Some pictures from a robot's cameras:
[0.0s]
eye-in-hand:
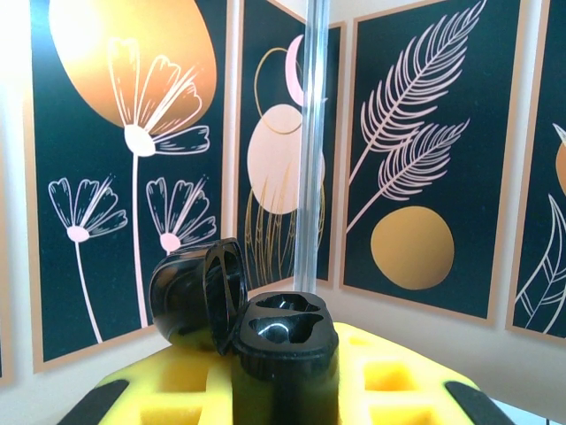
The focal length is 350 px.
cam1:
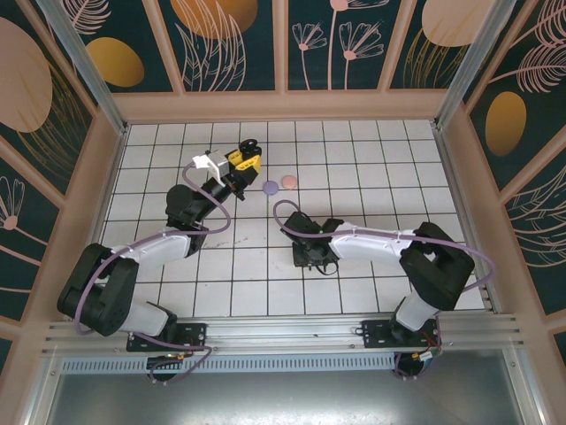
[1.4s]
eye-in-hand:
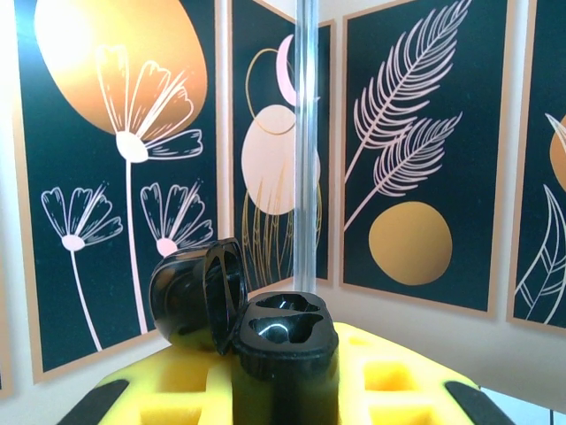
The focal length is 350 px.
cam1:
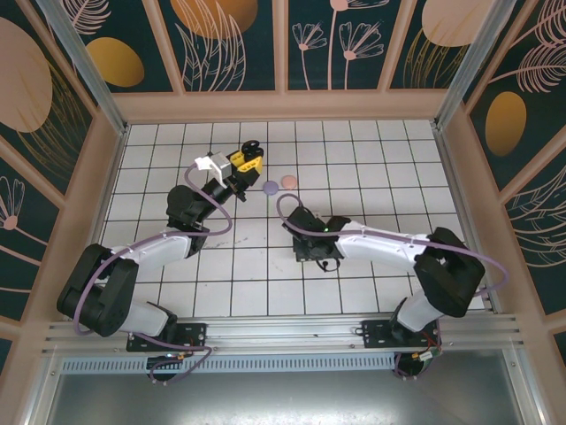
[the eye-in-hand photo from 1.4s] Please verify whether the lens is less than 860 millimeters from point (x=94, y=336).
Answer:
Yes
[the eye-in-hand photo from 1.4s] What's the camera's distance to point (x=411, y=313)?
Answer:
753 millimeters
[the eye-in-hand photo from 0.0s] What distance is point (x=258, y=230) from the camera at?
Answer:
768 millimeters
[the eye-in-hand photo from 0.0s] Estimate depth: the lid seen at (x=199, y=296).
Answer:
67 millimeters
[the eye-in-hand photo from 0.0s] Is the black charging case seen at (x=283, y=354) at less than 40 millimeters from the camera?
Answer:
No
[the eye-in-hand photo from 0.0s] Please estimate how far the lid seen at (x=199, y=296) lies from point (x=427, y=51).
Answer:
784 millimeters
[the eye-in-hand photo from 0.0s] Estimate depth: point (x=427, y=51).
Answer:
699 millimeters
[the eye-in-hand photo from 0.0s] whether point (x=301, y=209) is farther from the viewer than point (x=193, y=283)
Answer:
Yes
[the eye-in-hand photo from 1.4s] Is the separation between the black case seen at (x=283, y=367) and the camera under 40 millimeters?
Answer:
No
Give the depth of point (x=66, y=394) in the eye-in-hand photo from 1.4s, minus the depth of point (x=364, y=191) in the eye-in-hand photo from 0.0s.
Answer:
-330 millimeters
